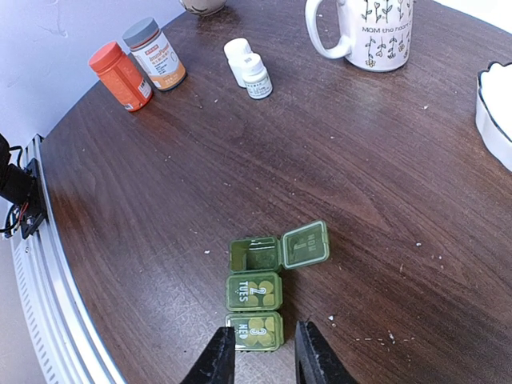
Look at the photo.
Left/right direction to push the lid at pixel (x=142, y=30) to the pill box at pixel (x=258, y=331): right.
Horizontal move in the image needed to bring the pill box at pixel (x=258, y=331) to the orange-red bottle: left.
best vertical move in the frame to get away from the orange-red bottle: down
